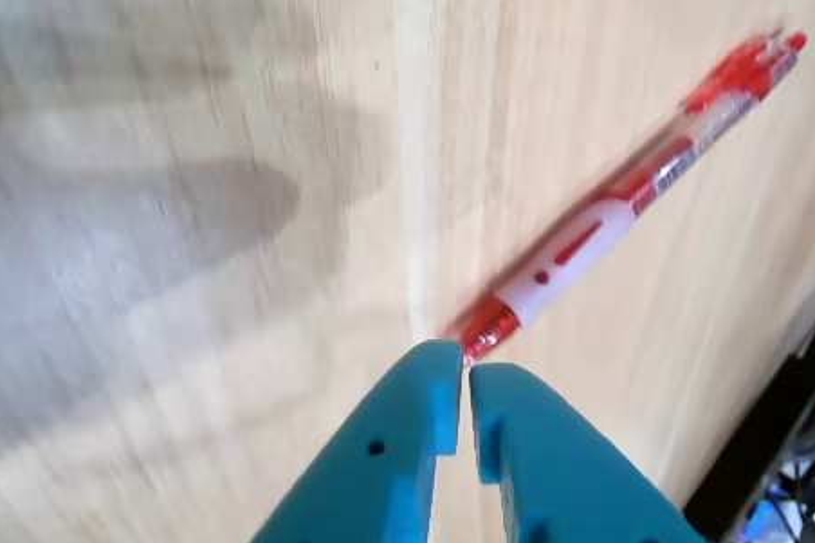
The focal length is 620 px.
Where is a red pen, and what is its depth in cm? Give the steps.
Pixel: (635, 184)
Edges: (613, 174), (645, 208)
Apparent size = sqrt((645 - 613)**2 + (208 - 174)**2) = 47 px
Actual size ~ 1.9 cm
Distance from the camera = focal length * actual size / apparent size = 620 * 1.9 / 47 = 25.1 cm
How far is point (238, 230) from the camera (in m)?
0.146
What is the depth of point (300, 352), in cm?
17.6
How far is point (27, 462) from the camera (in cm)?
13.7
